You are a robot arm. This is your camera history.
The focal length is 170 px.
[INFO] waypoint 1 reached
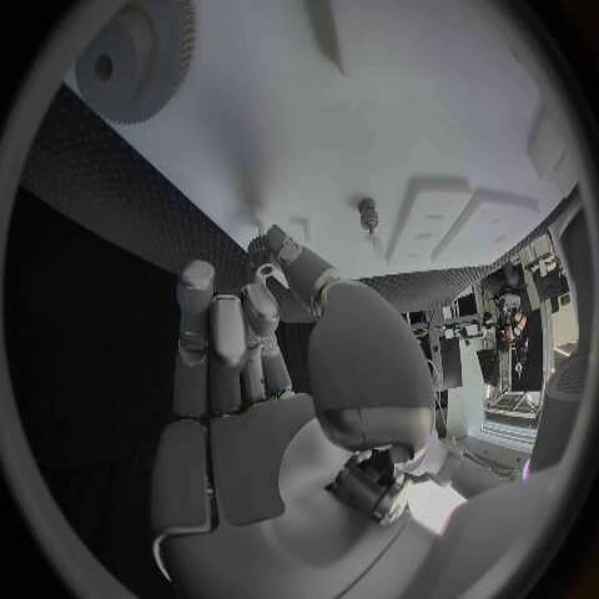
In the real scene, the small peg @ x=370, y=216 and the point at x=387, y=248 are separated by 3 inches, point to point.
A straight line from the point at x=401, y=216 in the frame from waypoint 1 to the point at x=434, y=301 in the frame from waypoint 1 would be 18 inches long.
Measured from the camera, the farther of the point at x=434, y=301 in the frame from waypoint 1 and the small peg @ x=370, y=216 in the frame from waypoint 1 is the point at x=434, y=301 in the frame from waypoint 1.
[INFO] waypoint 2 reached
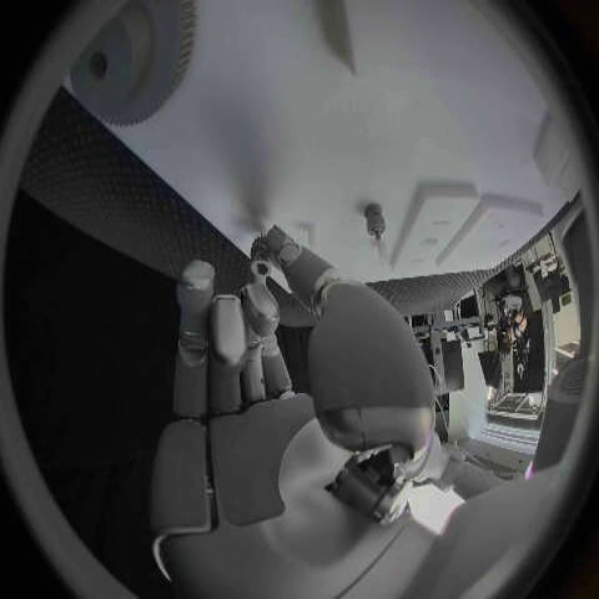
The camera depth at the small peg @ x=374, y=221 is 4 inches.
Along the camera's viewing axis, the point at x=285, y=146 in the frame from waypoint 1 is 3 inches out.
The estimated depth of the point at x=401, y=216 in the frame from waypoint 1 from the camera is 5 inches.
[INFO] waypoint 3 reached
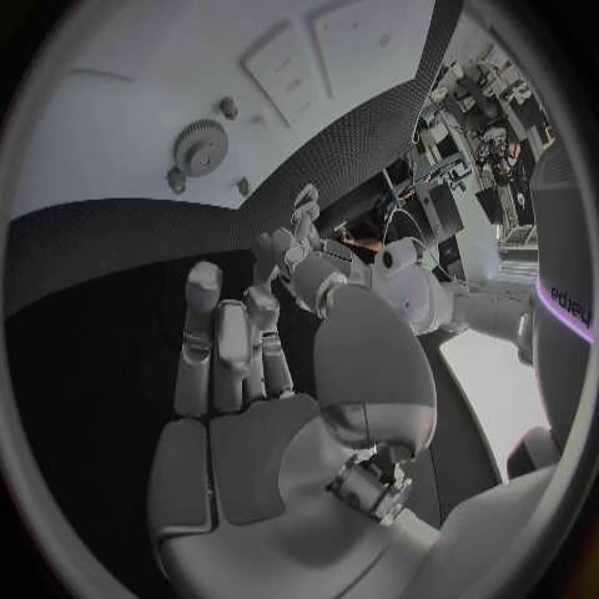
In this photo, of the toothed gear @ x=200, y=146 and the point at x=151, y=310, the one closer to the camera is the toothed gear @ x=200, y=146.
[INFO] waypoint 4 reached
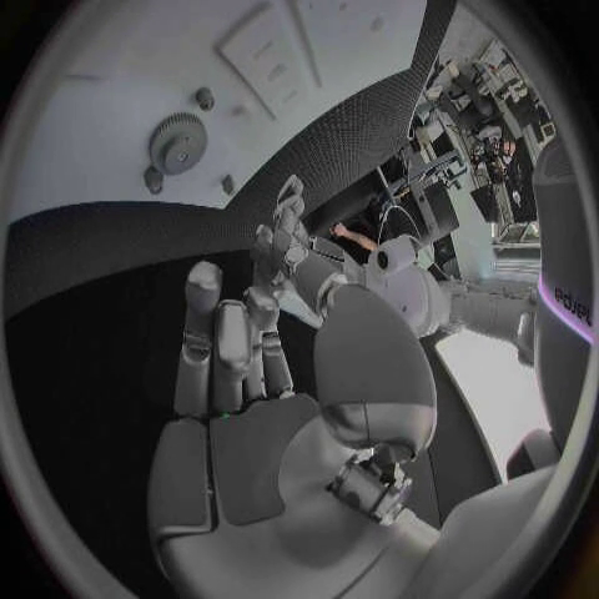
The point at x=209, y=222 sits 12 inches from the camera.
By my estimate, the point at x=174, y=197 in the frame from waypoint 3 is 7 inches from the camera.
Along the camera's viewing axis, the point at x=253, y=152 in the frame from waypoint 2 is 3 inches out.
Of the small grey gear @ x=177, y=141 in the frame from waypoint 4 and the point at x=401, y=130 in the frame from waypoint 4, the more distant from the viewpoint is the point at x=401, y=130 in the frame from waypoint 4.
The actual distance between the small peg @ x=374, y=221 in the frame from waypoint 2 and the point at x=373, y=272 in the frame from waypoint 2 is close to 5 inches.
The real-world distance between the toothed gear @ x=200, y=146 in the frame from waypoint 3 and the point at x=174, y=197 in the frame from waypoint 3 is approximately 3 inches.
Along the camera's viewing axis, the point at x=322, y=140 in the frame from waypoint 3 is 10 inches out.
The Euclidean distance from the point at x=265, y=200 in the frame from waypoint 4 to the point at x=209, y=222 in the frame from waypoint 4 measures 5 inches.
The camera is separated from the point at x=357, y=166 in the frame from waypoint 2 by 3 inches.
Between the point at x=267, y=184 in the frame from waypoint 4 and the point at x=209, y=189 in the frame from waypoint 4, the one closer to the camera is the point at x=209, y=189 in the frame from waypoint 4.
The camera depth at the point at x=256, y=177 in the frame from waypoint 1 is 4 inches.
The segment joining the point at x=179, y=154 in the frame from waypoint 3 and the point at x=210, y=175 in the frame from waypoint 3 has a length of 3 inches.
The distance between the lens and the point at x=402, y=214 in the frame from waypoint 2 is 5 inches.
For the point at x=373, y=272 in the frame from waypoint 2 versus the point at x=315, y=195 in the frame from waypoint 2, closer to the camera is the point at x=315, y=195 in the frame from waypoint 2.
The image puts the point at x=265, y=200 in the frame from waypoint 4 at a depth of 14 inches.
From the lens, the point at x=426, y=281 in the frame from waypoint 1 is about 11 inches away.
